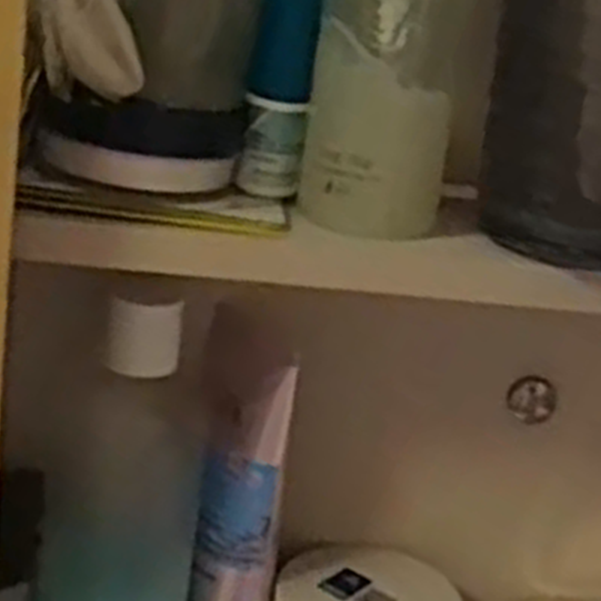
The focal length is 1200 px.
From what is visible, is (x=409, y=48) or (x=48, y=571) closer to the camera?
(x=409, y=48)

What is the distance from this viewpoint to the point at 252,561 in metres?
0.469

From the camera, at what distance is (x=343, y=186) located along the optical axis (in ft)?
1.290

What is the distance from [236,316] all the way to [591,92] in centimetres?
17.8

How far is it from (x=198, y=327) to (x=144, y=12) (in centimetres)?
13.5

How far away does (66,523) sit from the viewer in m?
0.471

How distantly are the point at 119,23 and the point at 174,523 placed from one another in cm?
19.4

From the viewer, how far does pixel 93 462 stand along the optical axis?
46.9cm

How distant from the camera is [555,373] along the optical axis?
0.500 m

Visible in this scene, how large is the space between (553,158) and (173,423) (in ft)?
0.572

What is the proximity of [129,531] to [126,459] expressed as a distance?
0.089 feet

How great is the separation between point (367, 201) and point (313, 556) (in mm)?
165

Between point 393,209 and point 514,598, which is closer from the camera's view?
point 393,209

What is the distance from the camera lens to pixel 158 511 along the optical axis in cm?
46.7

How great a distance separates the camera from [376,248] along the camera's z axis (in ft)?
1.318

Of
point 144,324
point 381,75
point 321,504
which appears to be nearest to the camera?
point 381,75

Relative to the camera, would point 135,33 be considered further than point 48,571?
No

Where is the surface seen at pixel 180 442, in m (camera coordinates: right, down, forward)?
(-0.045, 0.053, 0.459)

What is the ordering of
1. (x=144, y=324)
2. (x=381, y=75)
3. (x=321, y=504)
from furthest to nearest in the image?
(x=321, y=504) > (x=144, y=324) > (x=381, y=75)

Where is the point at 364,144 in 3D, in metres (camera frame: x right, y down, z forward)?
(0.021, -0.051, 0.389)

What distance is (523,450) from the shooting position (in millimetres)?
506

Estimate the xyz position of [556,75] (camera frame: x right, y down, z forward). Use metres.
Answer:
(0.082, -0.071, 0.377)

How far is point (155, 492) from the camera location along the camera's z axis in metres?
0.466
